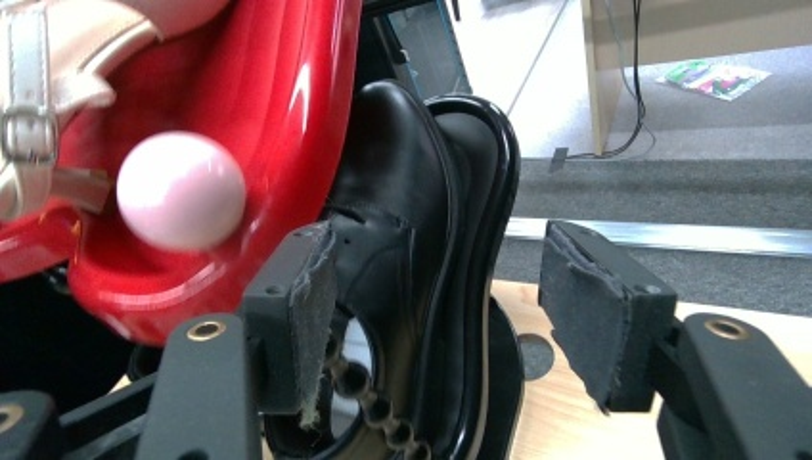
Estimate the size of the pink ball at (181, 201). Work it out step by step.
Real size ≈ 3.3 cm
Edges: (181, 131), (181, 252)
Size in the image = 252 - 131 = 121 px
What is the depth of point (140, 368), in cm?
30.2
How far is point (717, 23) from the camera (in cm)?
112.6
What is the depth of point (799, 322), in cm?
33.3
